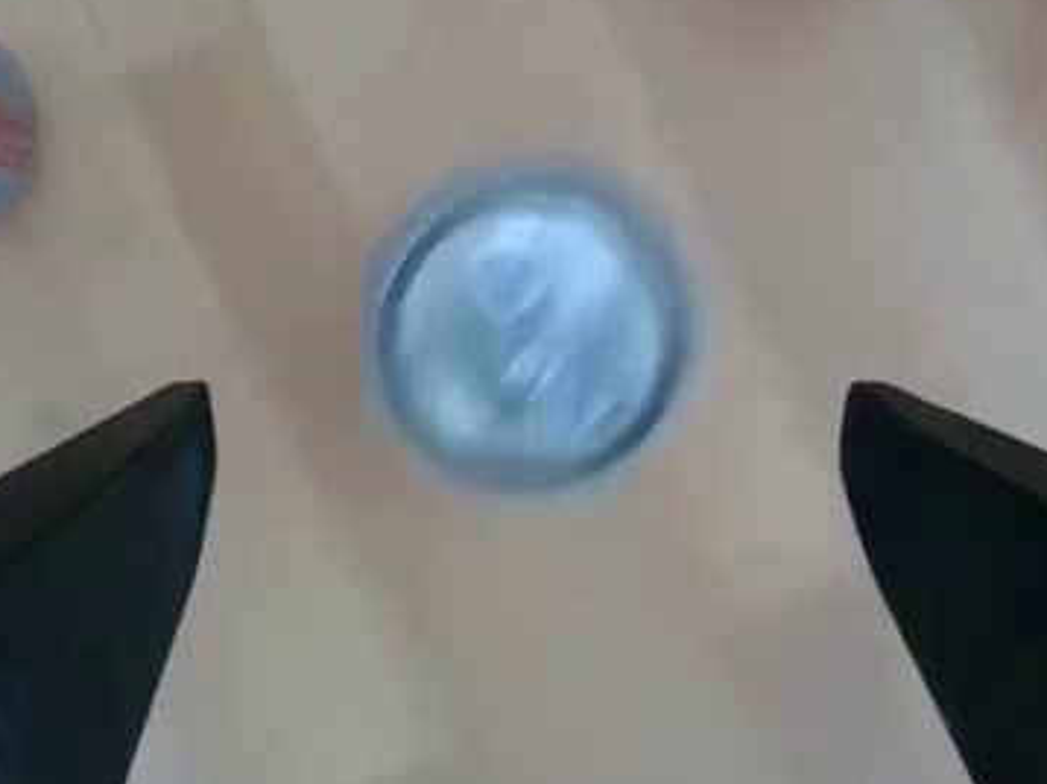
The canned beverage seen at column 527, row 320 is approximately 10 cm in width.
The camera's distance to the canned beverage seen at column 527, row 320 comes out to 28 cm.
